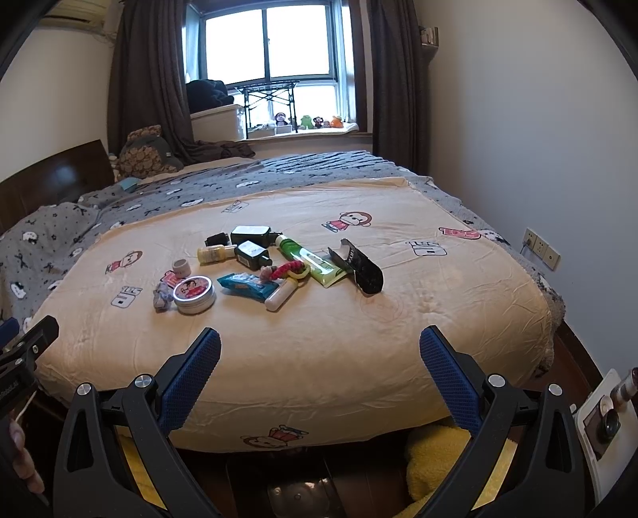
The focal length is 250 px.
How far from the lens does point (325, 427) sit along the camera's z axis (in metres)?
0.293

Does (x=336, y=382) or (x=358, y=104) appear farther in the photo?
(x=358, y=104)

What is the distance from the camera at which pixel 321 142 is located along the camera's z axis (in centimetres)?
174.2

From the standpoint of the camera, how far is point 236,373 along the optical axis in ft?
0.868

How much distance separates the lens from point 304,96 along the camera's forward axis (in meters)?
2.164

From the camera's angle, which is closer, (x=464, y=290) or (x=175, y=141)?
(x=464, y=290)

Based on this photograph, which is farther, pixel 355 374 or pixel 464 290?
pixel 464 290

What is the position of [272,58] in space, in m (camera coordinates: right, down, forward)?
(-0.469, -2.092, 1.852)

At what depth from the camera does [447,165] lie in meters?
1.583

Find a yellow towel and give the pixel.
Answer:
(439, 458)

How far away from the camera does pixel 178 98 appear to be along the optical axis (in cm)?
128.6

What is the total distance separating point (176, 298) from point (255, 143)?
169.0cm

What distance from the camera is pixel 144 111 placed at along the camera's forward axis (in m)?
1.302

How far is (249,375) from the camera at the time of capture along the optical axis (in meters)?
0.265

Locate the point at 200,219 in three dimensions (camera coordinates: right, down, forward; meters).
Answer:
(-0.345, -0.125, 0.657)

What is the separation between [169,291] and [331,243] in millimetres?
321

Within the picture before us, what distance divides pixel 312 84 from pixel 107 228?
2296 mm

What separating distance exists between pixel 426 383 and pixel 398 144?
178.1 cm
